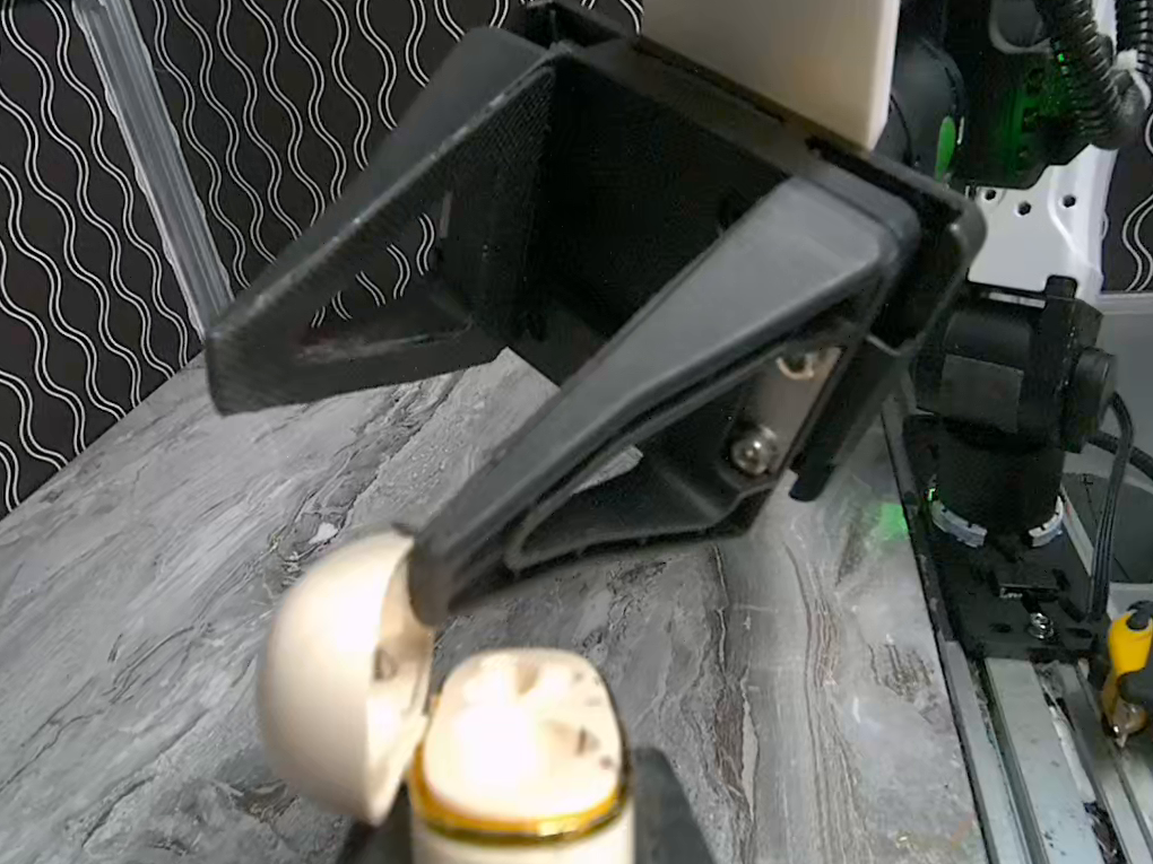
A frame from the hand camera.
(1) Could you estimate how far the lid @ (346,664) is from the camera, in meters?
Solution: 0.076 m
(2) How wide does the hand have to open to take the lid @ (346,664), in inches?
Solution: 0.7 in
